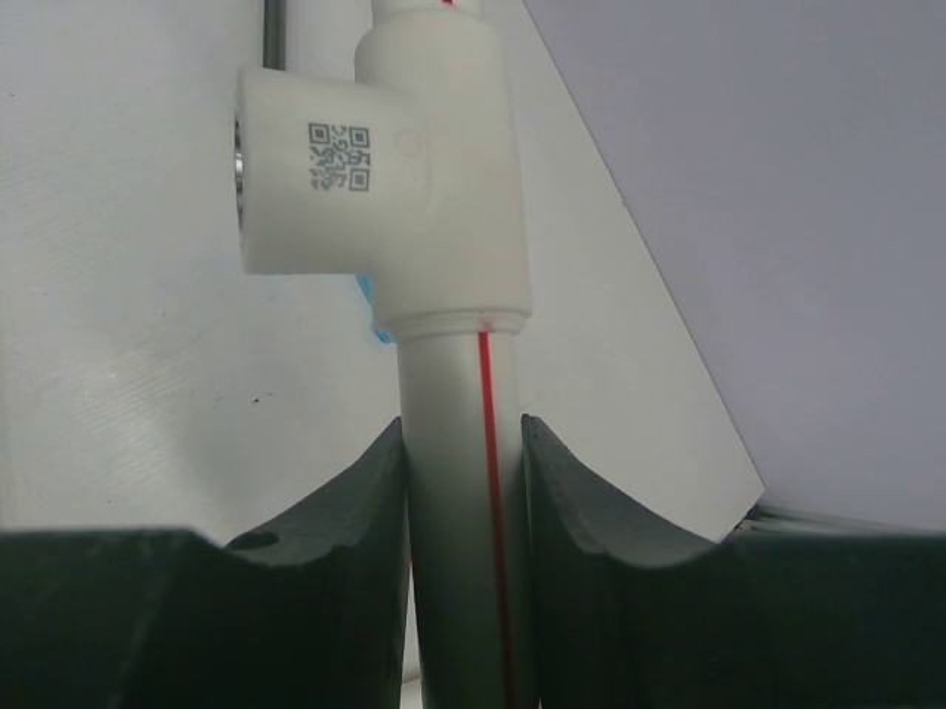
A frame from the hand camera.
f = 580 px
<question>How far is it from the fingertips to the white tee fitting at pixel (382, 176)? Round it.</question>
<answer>roughly 7 cm</answer>
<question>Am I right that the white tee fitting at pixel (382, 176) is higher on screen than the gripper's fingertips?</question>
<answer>yes</answer>
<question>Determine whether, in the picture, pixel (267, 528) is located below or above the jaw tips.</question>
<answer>below</answer>
